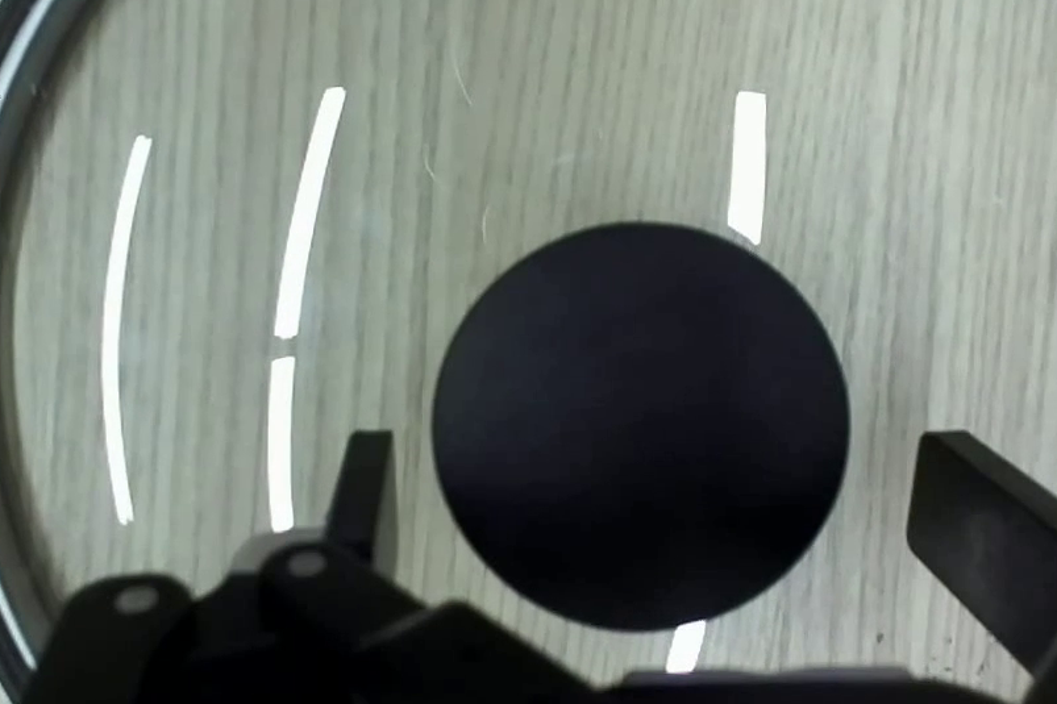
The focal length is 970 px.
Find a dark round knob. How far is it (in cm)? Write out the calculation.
Pixel: (643, 415)
Edge pixels: (550, 245), (731, 608)
Size in the image = √((731 − 550)² + (608 − 245)²) = 406 px
Physical size ≈ 5.9 cm
Depth = focal length × physical size ÷ size in the image = 970 × 5.9 ÷ 406 = 14.1 cm
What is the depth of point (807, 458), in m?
0.14
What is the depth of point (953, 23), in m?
0.19
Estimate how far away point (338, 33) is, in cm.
19.2
